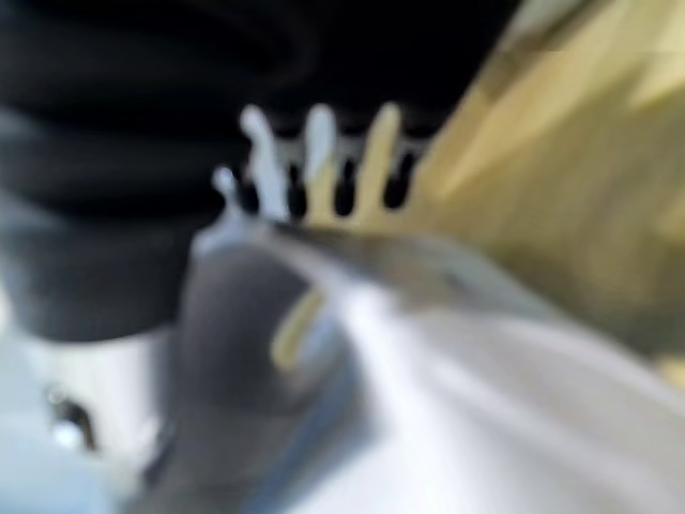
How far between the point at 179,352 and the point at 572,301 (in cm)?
15.4

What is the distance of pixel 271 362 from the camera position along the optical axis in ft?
0.475

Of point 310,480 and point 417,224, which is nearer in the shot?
point 310,480

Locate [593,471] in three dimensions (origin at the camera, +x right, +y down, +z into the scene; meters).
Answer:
(0.055, 0.041, 0.069)

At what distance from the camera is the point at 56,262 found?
0.083 metres

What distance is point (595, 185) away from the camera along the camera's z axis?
5.33 inches

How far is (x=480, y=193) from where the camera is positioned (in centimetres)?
16.9

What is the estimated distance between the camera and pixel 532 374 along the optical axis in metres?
0.088

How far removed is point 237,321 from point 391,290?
7.5 cm

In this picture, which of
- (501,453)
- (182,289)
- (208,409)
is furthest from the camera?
(208,409)

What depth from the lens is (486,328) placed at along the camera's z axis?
97 millimetres

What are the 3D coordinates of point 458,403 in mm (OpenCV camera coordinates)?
(31, 30, 80)

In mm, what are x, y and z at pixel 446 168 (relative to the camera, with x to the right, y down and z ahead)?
(65, -57, 183)

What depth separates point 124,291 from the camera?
0.308 feet

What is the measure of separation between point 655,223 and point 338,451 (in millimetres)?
134

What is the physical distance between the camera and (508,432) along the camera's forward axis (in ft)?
0.244

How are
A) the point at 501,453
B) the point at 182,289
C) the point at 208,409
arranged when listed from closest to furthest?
1. the point at 501,453
2. the point at 182,289
3. the point at 208,409

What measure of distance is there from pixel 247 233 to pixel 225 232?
0.040 m

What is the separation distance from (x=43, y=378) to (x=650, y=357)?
0.695 feet

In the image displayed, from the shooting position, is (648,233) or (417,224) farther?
(417,224)

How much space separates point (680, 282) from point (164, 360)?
177 mm

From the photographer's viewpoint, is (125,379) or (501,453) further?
(125,379)

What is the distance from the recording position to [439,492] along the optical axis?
70mm
